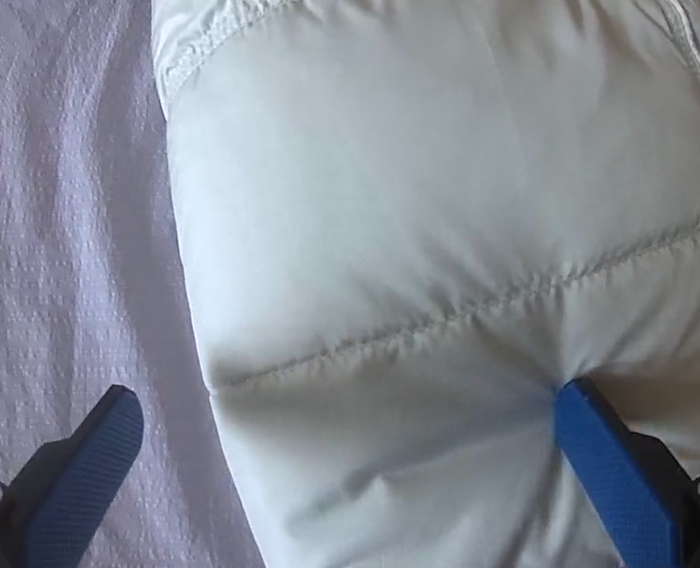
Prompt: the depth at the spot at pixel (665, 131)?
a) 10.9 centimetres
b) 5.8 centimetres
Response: a)

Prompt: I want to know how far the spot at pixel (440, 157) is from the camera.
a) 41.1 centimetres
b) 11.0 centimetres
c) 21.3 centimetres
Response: b)

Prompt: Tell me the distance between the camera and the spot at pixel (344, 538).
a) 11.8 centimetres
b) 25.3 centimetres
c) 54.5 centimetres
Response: a)

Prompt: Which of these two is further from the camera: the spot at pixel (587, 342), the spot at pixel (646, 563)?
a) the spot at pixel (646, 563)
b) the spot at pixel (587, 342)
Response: b)

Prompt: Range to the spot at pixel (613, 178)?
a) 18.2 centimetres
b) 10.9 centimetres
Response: b)

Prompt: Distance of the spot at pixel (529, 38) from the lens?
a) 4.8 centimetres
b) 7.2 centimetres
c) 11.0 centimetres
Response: c)

